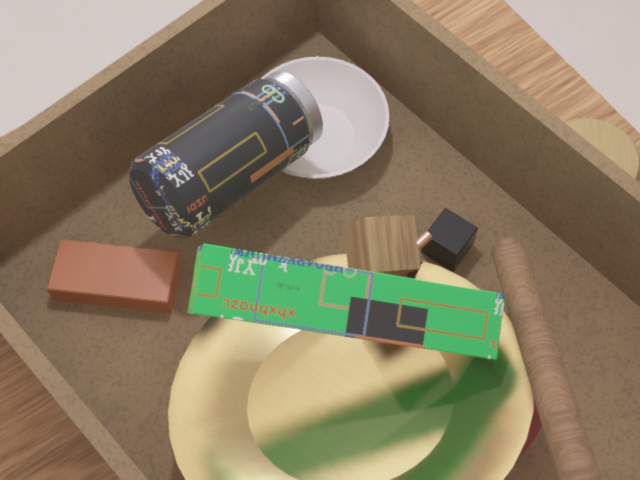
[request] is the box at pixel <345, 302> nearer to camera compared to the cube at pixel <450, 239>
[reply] Yes.
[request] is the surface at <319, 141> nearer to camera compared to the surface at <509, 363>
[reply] No.
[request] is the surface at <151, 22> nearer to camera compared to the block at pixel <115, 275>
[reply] No.
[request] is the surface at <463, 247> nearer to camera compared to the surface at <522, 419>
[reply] No.
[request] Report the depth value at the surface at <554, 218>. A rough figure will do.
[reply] 78 cm.
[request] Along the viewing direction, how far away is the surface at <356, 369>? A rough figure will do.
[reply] 68 cm.
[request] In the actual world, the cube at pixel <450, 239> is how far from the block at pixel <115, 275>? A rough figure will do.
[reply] 27 cm.
